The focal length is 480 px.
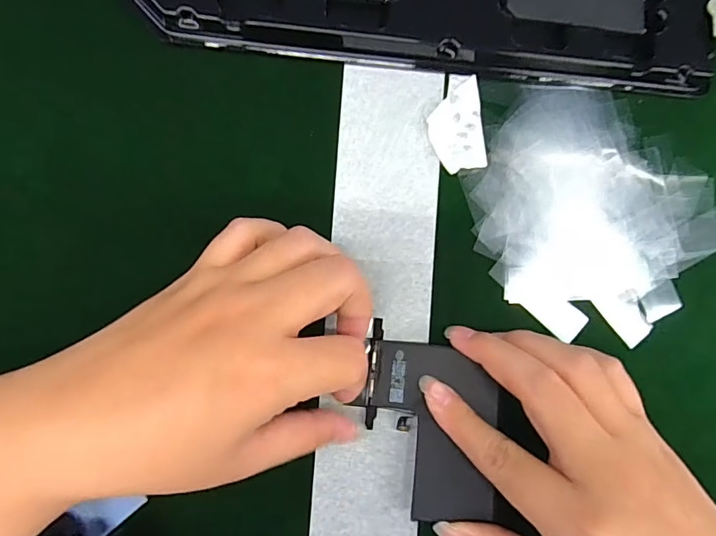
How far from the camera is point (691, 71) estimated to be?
9.70 inches

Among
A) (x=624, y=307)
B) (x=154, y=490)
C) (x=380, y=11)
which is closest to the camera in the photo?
(x=154, y=490)

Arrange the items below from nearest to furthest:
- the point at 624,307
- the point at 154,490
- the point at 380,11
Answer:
the point at 154,490 → the point at 380,11 → the point at 624,307

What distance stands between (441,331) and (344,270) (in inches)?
2.86

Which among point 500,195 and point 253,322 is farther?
point 500,195

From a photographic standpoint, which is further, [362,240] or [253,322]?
[362,240]

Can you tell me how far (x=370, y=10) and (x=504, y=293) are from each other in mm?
151

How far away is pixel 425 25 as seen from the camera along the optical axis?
0.738ft

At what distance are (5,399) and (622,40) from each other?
0.31 m

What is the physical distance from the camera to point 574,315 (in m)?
0.24

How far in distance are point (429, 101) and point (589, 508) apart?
0.19 m

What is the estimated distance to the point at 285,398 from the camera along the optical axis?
16.4cm

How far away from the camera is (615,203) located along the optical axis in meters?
0.25

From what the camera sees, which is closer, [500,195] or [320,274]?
[320,274]

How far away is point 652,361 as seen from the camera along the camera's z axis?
251 mm

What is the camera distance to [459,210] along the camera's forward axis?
0.24 meters

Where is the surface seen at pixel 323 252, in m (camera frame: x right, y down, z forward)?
(-0.014, -0.006, 0.191)

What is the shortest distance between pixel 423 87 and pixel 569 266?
11.8 centimetres

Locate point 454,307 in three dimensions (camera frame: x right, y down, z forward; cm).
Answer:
(4.7, 1.9, 23.3)

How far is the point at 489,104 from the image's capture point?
0.788ft

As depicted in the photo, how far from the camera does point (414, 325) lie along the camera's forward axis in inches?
9.10

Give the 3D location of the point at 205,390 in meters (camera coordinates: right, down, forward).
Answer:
(-0.049, 0.039, 0.153)

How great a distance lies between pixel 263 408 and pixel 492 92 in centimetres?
18.6
